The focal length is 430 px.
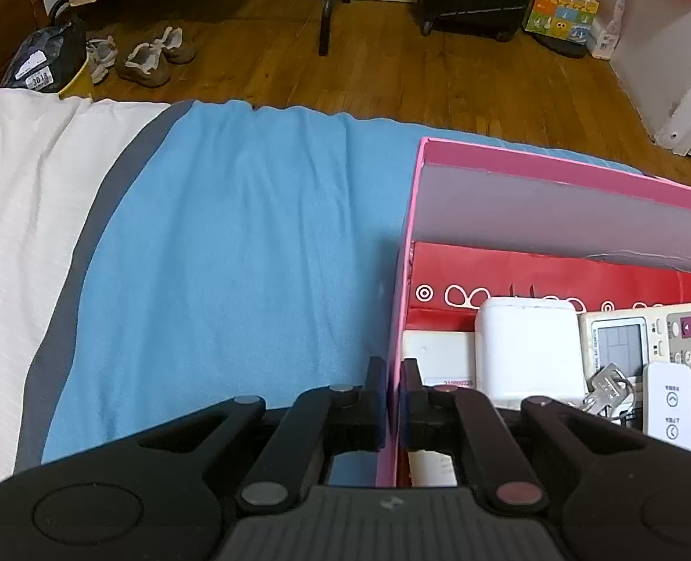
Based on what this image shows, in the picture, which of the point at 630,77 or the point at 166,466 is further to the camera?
the point at 630,77

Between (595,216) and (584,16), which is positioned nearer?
(595,216)

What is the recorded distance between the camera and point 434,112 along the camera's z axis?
102.2 centimetres

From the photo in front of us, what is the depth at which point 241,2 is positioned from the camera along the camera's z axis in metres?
1.277

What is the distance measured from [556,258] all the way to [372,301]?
116mm

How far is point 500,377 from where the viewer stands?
0.193 meters

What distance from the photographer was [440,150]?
0.633ft

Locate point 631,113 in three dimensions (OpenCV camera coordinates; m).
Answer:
(0.941, -0.555, 1.132)

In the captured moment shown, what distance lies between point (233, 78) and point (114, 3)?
2.923ft

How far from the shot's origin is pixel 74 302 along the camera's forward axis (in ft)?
0.831

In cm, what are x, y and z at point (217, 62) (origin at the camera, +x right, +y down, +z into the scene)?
(-37.8, -61.3, 108.6)

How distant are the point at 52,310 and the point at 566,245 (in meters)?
0.339

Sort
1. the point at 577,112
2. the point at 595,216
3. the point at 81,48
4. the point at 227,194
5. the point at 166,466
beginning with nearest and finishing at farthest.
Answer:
the point at 166,466, the point at 595,216, the point at 227,194, the point at 81,48, the point at 577,112

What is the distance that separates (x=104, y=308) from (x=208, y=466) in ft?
0.754

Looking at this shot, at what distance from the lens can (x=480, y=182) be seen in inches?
8.15

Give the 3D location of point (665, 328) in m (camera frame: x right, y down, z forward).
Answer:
(0.198, 0.033, 0.216)

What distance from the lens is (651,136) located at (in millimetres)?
1069

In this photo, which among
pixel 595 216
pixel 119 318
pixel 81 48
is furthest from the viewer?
pixel 81 48

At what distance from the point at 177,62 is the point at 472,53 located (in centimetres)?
89.9

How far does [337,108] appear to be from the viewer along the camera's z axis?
3.296 feet

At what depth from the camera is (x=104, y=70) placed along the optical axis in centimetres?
101.5

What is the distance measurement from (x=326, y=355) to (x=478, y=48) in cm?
131.6

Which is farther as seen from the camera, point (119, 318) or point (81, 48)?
point (81, 48)
